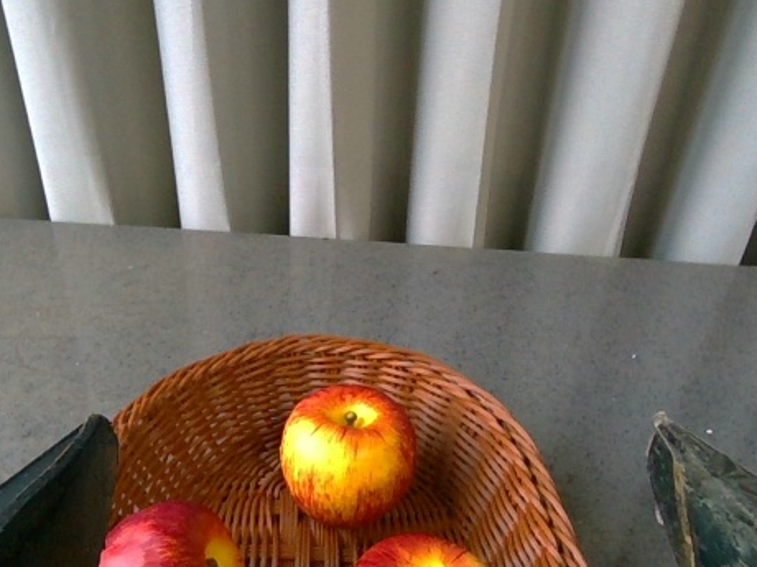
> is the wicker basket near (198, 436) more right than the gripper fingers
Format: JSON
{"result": false}
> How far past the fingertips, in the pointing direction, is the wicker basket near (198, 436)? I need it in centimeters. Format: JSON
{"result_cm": 22.6}
